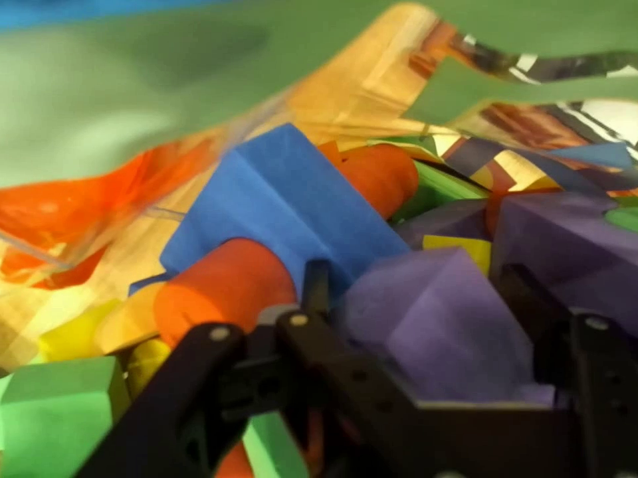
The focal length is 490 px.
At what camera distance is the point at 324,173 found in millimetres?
181

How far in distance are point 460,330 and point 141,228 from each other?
0.901 feet

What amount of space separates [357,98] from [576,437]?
0.287 meters

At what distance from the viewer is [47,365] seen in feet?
0.586

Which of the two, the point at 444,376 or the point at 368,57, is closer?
the point at 444,376

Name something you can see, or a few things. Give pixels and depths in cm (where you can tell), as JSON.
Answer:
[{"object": "orange-red cylinder", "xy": [228, 285], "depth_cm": 16.4}, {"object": "larger purple block", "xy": [573, 251], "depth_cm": 15.1}, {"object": "small yellow block", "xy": [468, 246]}, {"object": "blue block", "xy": [295, 192], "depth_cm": 17.1}, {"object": "faceted purple block", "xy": [448, 325], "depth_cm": 13.3}]

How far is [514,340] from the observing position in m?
0.137

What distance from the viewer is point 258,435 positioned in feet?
0.455

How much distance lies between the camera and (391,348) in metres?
0.124

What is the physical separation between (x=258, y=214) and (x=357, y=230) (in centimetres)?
3.6

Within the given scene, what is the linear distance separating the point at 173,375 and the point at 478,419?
0.061 metres

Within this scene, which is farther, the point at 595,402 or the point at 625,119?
the point at 625,119

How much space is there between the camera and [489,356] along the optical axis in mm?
132

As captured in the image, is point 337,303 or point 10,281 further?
point 10,281

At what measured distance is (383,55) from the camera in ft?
1.111

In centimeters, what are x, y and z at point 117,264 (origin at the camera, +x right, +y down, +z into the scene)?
(-14.6, 1.9, 35.7)

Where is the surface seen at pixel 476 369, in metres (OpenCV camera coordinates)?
(0.042, 0.035, 0.128)

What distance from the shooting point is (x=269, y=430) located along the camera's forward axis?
13.4cm
